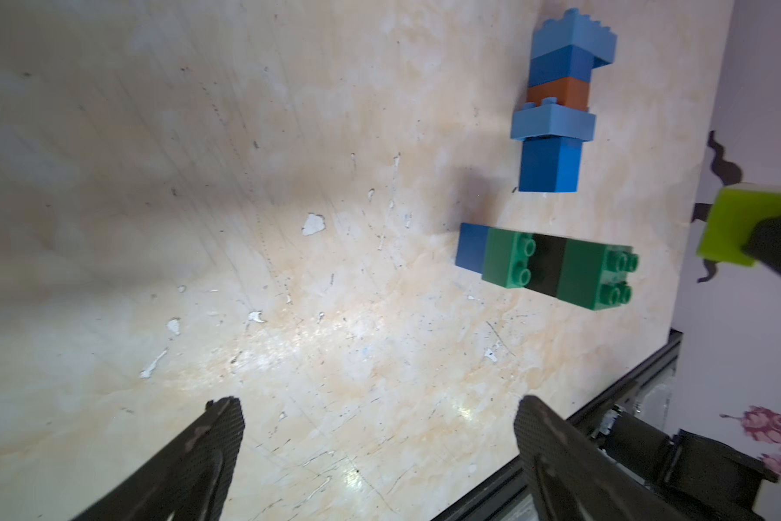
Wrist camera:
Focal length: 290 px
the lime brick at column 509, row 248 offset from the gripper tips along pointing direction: 8.8 centimeters
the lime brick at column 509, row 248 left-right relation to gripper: right
